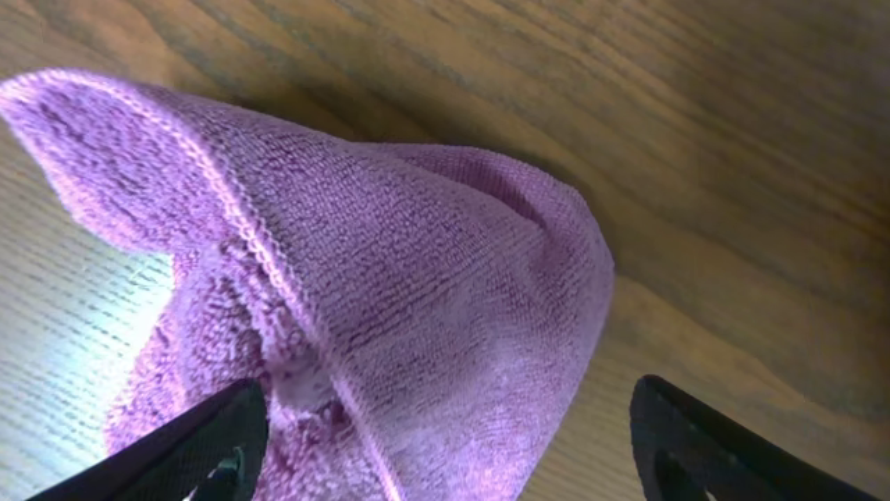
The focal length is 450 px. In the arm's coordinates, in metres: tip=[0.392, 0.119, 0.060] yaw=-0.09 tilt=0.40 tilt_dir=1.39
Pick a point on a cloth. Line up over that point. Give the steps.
Cloth: at (403, 279)
Spot straight below the gripper: (439, 402)
Error right in the image ≈ -0.008 m
Error up in the image ≈ 0.028 m
Image right, in the arm's axes = (cos(yaw), sin(yaw)) = (cos(-0.09), sin(-0.09)) = (0.996, -0.090)
Image up, in the arm's axes = (-sin(yaw), cos(yaw)) = (0.090, 0.996)
Move = error right × image right + error up × image up = -0.008 × (0.996, -0.090) + 0.028 × (0.090, 0.996) = (-0.005, 0.029) m
New position = tip + move = (0.392, 0.119) + (-0.005, 0.029) = (0.387, 0.148) m
Distance to move = √((-0.005)² + 0.029²) = 0.029 m
Lined up before moving (within 0.02 m)? 0.029 ≥ 0.02, so no
